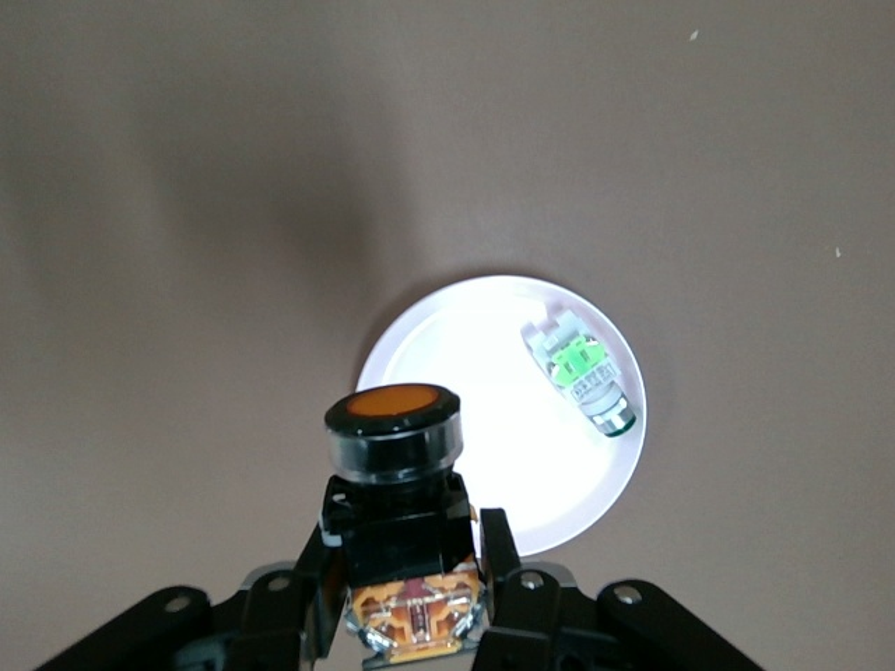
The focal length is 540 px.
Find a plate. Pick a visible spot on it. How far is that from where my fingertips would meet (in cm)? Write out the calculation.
Where the fingertips would meet: pixel (415, 534), depth ≈ 16.4 cm
Plate: pixel (536, 460), depth ≈ 35.6 cm
Ahead = object depth − fingertip depth = 35.6 − 16.4 = 19.2 cm
Right of the fingertips ≈ 6.7 cm
Down from the fingertips ≈ 2.1 cm
Straight-line distance = √(ahead² + right² + down²) = √(19.2² + 6.7² + 2.1²) = 20.4 cm
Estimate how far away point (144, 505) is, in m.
0.351
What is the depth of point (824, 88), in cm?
32.9
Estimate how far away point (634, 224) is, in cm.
33.8
